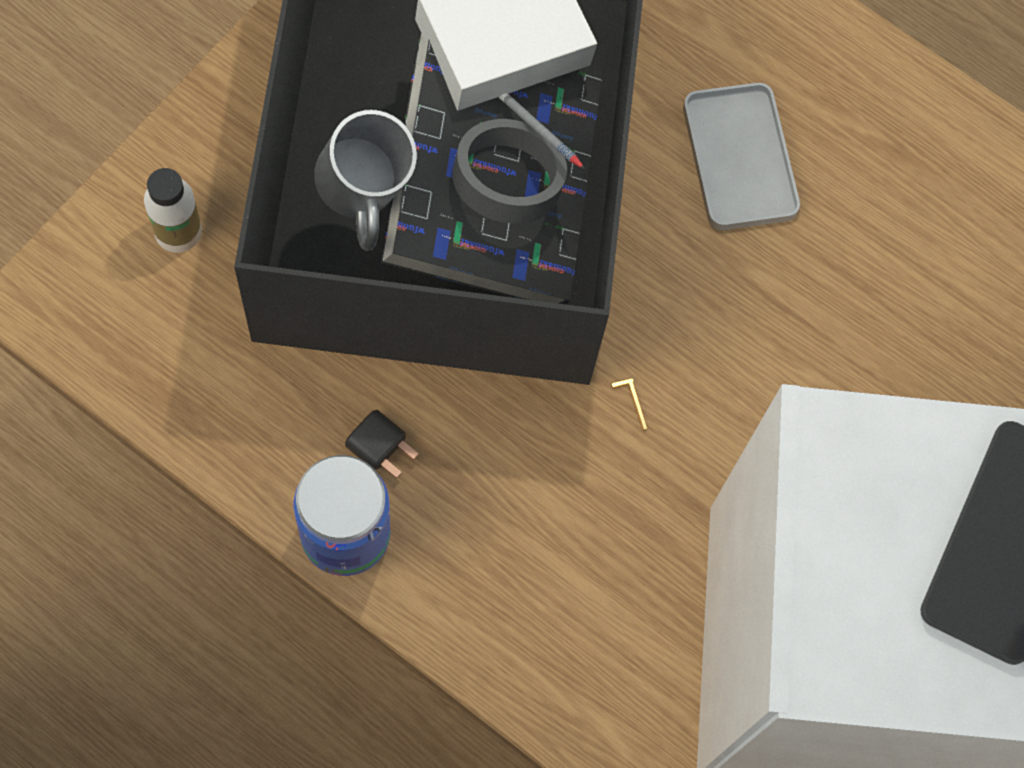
Looking at this photo, is the surface at x=699, y=168 or the jar near x=342, y=515 farther from where the picture was taken?
A. the surface at x=699, y=168 B. the jar near x=342, y=515
Answer:
A
Is the pen near x=541, y=129 further away from the camera than the surface at x=818, y=548?
A. Yes B. No
Answer:
A
which is deeper the surface at x=183, y=662 or the mug near x=367, y=166
A. the surface at x=183, y=662 B. the mug near x=367, y=166
Answer:
A
